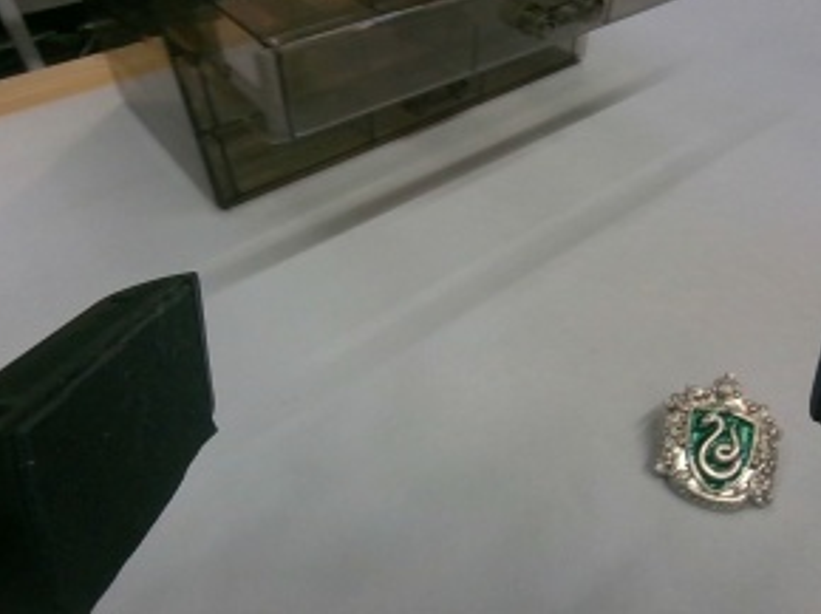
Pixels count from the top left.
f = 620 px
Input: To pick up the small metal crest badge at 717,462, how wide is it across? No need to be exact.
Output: 3 cm.
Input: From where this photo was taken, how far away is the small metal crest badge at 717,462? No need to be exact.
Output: 18 cm.
